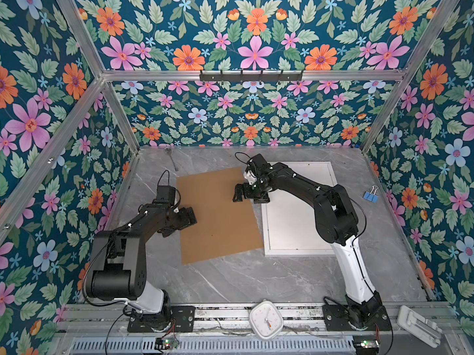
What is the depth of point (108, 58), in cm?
90.5
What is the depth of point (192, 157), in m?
1.190
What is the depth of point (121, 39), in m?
0.849
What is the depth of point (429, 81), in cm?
85.6
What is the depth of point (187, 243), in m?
0.928
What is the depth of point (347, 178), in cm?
109.3
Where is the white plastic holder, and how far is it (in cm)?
(412, 321), 72.4 cm
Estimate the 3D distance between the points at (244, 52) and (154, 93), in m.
0.420
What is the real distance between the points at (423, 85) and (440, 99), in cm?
10.5
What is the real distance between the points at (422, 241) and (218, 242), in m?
0.765
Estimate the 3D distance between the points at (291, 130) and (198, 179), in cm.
51.1
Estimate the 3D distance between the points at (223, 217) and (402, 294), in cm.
66.6
